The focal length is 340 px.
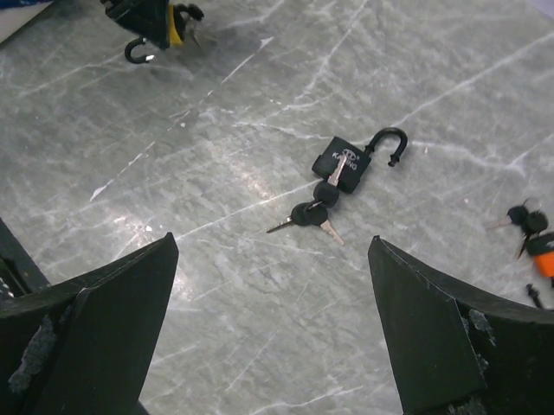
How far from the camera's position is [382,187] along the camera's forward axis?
0.414 metres

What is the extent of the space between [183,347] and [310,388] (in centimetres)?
15.1

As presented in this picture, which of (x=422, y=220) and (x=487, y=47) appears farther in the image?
(x=487, y=47)

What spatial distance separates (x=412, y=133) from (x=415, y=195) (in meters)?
0.081

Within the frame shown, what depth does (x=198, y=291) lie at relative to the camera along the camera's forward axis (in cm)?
40.1

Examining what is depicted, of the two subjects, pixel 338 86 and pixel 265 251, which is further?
pixel 338 86

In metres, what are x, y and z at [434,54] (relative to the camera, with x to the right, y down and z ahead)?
(0.201, -0.200, 0.447)

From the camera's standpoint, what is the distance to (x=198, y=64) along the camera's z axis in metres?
0.467

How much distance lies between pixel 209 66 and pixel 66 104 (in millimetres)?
206

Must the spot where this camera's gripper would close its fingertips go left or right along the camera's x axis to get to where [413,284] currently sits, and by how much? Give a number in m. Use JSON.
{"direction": "right", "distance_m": 0.043}

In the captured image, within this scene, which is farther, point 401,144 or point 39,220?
point 39,220

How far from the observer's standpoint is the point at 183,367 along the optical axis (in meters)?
0.384

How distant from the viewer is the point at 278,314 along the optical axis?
1.279ft

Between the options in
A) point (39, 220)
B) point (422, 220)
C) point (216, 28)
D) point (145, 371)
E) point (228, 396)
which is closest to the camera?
point (145, 371)

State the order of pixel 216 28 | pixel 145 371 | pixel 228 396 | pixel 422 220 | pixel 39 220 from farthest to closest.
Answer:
pixel 216 28 → pixel 39 220 → pixel 422 220 → pixel 228 396 → pixel 145 371

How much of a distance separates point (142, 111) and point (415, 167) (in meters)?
0.364

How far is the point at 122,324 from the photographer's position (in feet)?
0.335

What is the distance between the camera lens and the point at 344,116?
43.7 centimetres

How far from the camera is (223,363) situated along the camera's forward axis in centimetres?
38.2

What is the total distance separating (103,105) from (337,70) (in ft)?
1.055

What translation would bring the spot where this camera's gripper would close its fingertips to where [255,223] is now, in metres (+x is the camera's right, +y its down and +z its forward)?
(-0.028, 0.003, 0.265)

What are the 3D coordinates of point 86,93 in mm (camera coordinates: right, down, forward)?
(-274, -156, 469)

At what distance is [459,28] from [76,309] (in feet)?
1.766

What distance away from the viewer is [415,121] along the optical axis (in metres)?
0.430

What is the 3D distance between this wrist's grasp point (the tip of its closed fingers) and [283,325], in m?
0.266

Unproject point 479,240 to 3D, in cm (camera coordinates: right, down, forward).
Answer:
(22.8, 4.1, 39.4)

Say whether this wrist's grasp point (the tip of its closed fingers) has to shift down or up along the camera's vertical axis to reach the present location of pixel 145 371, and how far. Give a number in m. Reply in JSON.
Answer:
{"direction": "down", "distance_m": 0.041}
